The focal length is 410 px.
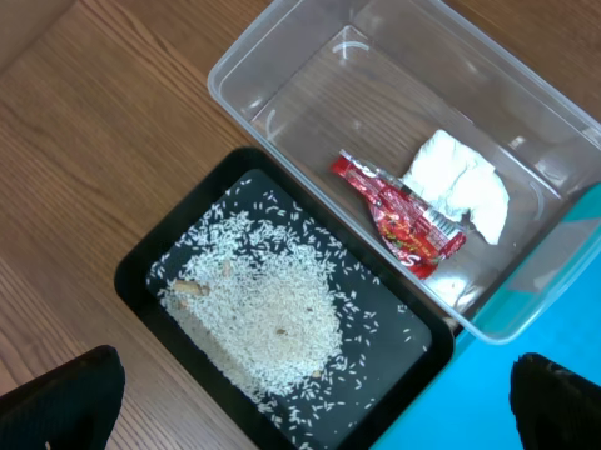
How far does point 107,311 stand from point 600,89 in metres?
0.557

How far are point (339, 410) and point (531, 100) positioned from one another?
0.321 meters

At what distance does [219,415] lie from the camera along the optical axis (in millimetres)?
393

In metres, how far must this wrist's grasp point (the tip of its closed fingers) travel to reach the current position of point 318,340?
0.305

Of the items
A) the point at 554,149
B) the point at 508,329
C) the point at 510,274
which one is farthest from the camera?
the point at 510,274

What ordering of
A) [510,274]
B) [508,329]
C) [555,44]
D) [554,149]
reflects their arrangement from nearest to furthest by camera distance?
[508,329] → [554,149] → [510,274] → [555,44]

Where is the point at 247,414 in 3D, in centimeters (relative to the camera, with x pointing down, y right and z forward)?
(17.9, -5.0, 38.5)

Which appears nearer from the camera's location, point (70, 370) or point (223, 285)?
point (70, 370)

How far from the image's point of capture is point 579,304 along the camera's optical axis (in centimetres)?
37.0

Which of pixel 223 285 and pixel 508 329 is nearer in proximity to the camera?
pixel 508 329

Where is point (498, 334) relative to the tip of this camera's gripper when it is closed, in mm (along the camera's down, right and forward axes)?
(46, 141, 194)

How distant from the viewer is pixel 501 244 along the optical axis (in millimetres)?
386

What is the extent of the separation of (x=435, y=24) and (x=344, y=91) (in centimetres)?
11.5

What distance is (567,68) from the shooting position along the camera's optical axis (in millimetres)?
411

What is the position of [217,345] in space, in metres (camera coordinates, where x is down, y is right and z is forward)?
(0.118, -0.081, 0.399)

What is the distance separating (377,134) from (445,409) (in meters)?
0.275

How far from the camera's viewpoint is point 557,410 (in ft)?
0.248

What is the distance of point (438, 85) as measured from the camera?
40.6 centimetres

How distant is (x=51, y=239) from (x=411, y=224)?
371 millimetres

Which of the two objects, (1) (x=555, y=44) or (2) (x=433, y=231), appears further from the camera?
(1) (x=555, y=44)

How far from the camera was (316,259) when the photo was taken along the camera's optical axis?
40.2 cm

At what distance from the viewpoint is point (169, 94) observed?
0.452 metres

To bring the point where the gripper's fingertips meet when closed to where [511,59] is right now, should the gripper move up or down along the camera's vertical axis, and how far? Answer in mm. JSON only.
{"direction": "up", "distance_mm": 165}

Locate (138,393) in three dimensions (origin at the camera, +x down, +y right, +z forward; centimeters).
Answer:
(16.6, -15.9, 40.4)

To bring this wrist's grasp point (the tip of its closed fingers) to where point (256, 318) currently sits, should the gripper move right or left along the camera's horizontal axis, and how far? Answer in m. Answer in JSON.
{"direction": "left", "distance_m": 0.047}

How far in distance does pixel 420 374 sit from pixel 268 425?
150 mm

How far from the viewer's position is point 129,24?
47.3cm
